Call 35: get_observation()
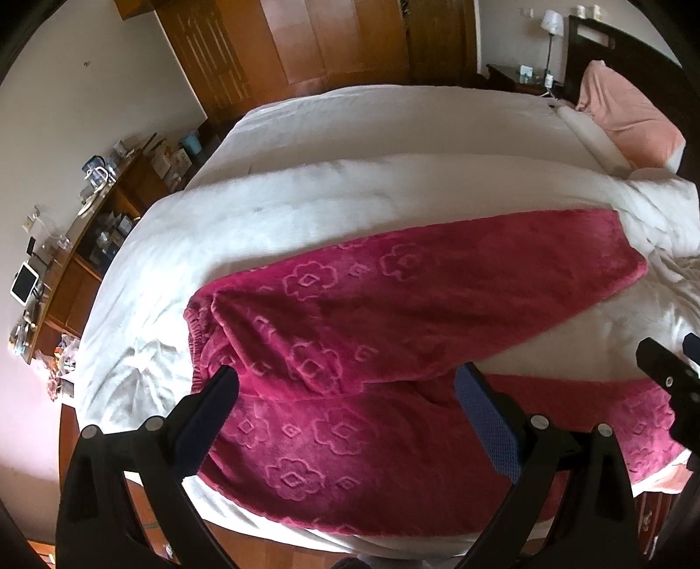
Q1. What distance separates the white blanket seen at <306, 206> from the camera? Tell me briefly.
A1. Close to 20.0 in.

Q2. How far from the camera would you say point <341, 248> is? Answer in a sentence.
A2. It's roughly 17.3 in from the lens.

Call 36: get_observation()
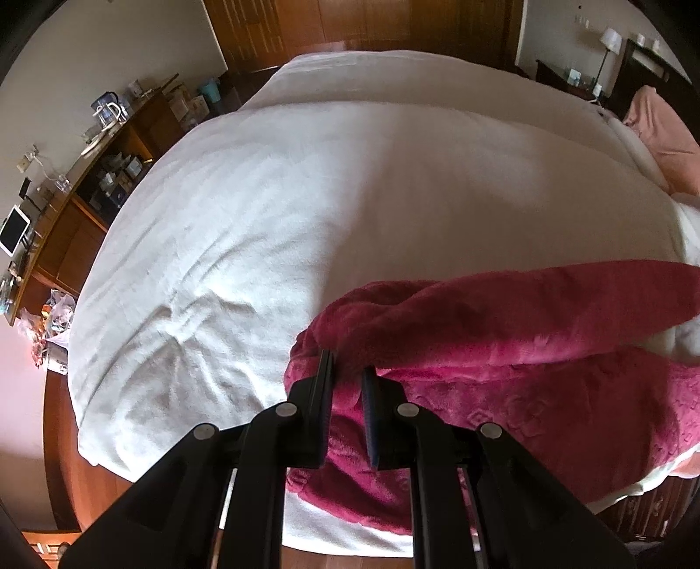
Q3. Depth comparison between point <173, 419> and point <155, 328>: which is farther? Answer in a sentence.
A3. That would be point <155, 328>.

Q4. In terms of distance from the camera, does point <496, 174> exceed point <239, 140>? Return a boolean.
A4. false

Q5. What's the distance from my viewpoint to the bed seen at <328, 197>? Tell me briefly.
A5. 15.4 in, roughly.

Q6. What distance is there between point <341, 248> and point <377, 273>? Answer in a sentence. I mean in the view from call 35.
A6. That's roughly 2.9 in.

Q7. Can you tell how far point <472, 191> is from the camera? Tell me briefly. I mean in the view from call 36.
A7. Somewhere near 14.2 in.

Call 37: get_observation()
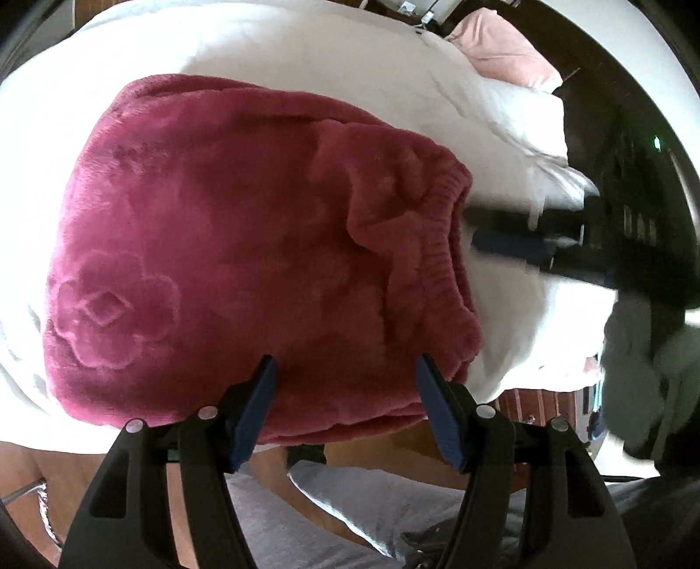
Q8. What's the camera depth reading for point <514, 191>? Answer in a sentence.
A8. It's roughly 15.1 in from the lens.

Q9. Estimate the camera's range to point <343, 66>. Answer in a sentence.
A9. That's 13.7 in.

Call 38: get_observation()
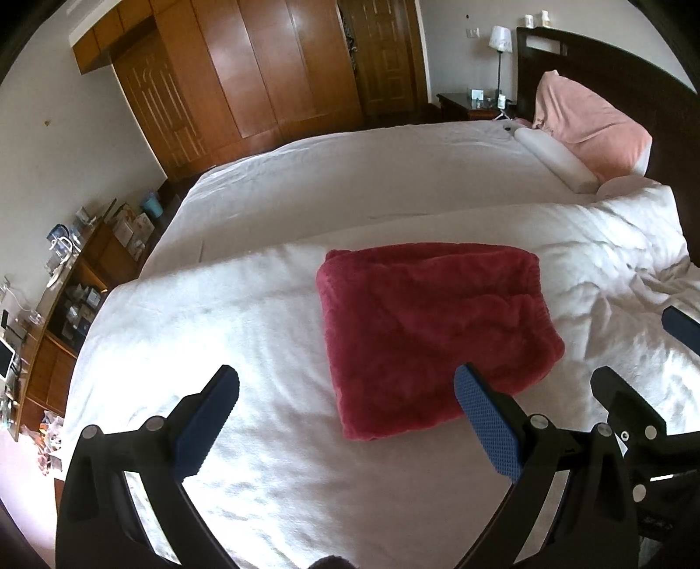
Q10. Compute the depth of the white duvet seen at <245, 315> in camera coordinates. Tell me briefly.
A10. Roughly 19.2 in from the viewpoint.

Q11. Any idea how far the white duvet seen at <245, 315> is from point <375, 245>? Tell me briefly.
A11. Around 11.1 in, point to point.

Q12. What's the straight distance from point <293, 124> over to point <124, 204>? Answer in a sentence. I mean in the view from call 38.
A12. It's about 76.3 in.

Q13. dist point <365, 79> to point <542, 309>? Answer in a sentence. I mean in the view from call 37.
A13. My estimate is 19.0 in.

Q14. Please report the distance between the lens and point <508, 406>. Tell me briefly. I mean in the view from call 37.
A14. About 33.6 in from the camera.

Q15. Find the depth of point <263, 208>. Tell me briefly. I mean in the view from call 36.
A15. 15.8 in.

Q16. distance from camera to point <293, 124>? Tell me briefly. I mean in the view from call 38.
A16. Roughly 87.8 in from the viewpoint.

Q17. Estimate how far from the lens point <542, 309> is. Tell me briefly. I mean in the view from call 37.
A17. 13.8 in.

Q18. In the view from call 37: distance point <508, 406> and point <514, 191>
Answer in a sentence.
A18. It comes to 33.4 in.

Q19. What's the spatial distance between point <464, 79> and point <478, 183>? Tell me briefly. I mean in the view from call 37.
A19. About 16.7 in.

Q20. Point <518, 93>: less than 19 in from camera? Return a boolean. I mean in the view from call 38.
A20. false

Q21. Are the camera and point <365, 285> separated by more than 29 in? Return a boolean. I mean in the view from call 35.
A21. false

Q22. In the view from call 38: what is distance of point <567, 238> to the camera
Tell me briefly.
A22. 17.8 in, roughly.

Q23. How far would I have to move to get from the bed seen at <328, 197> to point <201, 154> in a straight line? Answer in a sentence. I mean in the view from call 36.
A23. I get 13.0 in.

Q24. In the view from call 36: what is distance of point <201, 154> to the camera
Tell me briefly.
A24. Around 18.3 in.

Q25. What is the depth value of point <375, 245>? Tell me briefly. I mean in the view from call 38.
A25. About 20.3 in from the camera.

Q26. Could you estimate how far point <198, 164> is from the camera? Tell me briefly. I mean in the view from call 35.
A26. Roughly 93.9 in.

